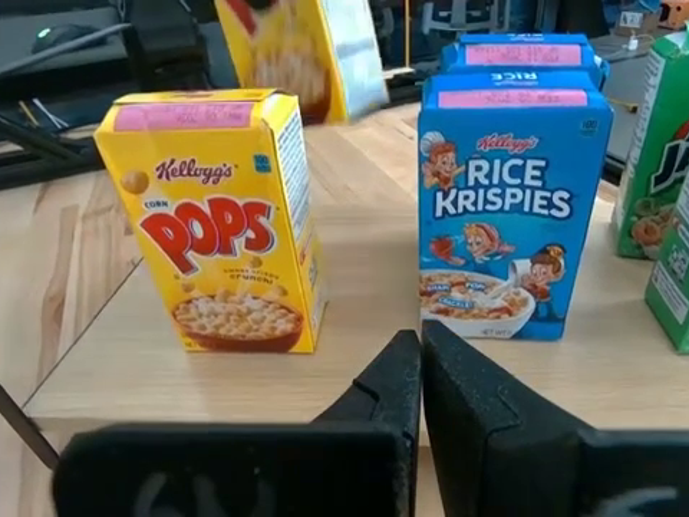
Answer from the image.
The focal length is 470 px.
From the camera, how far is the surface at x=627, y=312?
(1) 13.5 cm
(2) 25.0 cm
(2) 25.0 cm
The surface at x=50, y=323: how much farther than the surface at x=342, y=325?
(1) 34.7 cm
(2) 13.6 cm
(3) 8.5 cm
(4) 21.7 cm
(3) 8.5 cm
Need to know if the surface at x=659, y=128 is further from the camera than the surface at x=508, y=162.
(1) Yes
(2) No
(1) Yes
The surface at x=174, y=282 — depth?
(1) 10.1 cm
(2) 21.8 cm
(2) 21.8 cm
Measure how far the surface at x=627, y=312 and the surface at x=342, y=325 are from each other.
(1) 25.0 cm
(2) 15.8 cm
(2) 15.8 cm
